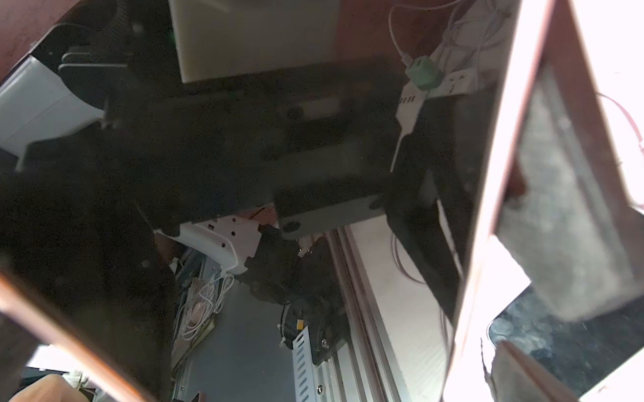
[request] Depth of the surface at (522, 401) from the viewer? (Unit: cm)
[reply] The surface at (522, 401) sits about 8.1 cm away.
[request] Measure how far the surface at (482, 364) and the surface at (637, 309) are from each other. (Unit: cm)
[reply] Somewhere around 12.0 cm.
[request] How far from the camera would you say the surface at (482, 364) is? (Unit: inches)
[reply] I'd say 11.5 in.
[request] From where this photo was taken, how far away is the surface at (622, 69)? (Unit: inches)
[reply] 11.1 in, roughly.
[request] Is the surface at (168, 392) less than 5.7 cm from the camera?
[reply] No.
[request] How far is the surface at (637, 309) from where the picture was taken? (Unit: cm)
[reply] Estimated at 22.4 cm.
